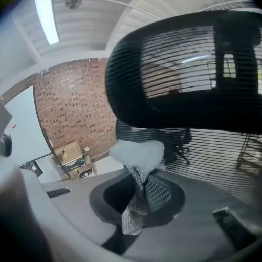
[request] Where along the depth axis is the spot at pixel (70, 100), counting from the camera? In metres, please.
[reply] 1.3 metres
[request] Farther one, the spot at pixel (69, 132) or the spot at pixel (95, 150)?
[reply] the spot at pixel (95, 150)
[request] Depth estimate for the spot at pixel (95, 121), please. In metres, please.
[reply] 1.6 metres
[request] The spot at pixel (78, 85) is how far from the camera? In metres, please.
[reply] 1.3 metres
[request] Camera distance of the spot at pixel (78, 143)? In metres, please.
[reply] 1.5 metres
